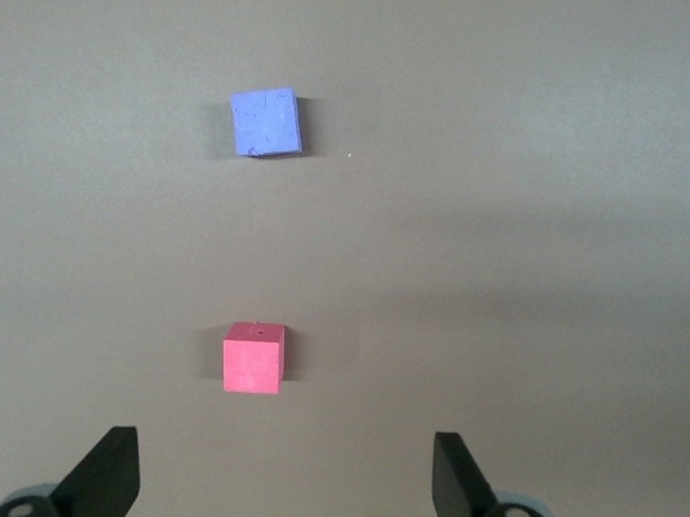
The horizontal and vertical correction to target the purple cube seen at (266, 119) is 0.040 meters to the left and 0.179 meters up.
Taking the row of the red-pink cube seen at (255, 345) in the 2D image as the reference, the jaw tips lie below it.
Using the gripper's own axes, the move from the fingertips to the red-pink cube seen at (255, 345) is 0.057 meters to the left, 0.049 meters down and 0.364 meters forward.
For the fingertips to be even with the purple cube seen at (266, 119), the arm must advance 0.336 meters.
